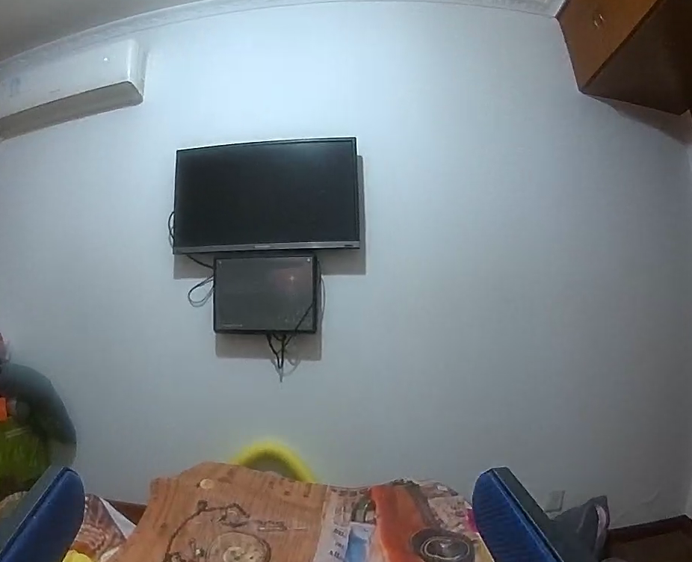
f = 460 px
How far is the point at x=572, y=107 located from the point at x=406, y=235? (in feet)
3.4 ft
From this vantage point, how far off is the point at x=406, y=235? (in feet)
5.9 ft
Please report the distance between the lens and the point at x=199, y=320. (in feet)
5.8 ft
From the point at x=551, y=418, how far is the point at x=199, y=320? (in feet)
4.9 ft
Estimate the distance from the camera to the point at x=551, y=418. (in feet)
5.6 ft
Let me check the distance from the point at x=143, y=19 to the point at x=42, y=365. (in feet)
5.8 ft
